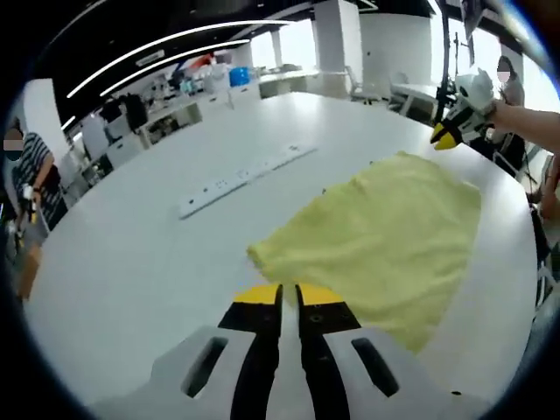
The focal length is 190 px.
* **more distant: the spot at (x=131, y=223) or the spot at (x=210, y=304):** The spot at (x=131, y=223).
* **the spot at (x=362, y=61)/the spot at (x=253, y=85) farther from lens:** The spot at (x=362, y=61).
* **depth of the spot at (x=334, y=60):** 2.86 m.
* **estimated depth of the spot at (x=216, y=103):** 1.77 m.
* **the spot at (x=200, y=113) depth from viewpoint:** 1.72 m.
